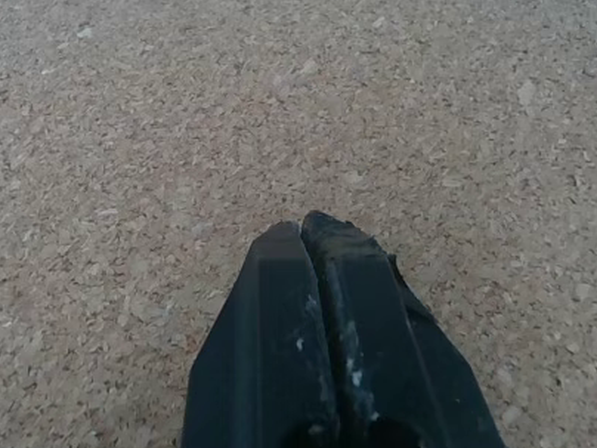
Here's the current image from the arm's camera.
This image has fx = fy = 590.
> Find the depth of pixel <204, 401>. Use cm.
Pixel <204, 401> sits about 6.4 cm away.
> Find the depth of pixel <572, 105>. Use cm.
Pixel <572, 105> sits about 13.1 cm away.
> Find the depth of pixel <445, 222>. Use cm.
Pixel <445, 222> sits about 11.3 cm away.
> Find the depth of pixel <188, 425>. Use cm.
Pixel <188, 425> sits about 6.3 cm away.
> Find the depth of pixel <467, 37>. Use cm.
Pixel <467, 37> sits about 14.5 cm away.
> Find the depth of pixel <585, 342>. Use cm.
Pixel <585, 342> sits about 9.9 cm away.
